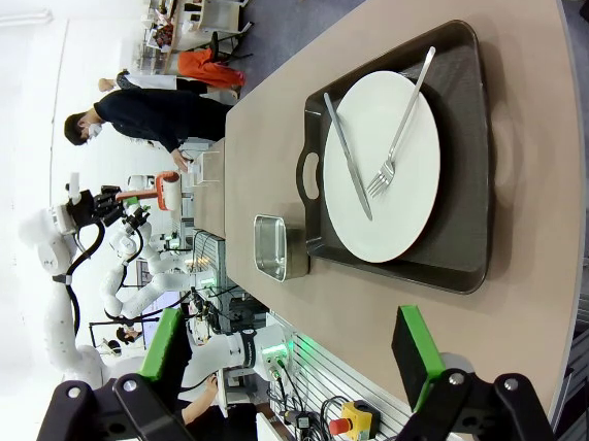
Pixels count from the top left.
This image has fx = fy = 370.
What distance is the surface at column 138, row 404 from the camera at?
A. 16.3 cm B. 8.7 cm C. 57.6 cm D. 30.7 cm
B. 8.7 cm
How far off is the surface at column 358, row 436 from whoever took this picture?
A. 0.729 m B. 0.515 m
A. 0.729 m
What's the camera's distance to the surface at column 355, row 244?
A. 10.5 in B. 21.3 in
B. 21.3 in
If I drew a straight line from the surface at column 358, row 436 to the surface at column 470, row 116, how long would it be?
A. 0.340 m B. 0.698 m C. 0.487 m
B. 0.698 m
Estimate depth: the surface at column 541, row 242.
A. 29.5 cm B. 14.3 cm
A. 29.5 cm
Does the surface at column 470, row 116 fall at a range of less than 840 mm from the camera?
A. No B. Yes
B. Yes
